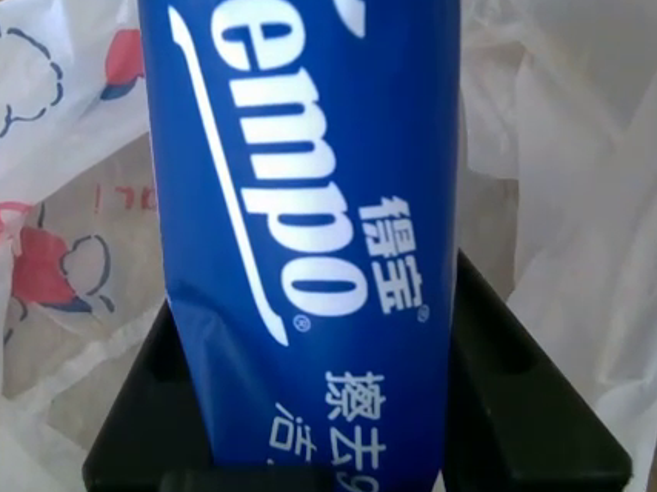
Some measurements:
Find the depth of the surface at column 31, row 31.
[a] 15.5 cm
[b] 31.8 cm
[a]
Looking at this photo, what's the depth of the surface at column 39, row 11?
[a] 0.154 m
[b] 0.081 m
[a]
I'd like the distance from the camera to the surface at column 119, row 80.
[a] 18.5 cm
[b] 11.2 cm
[a]
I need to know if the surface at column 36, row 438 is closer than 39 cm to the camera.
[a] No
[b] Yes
[b]
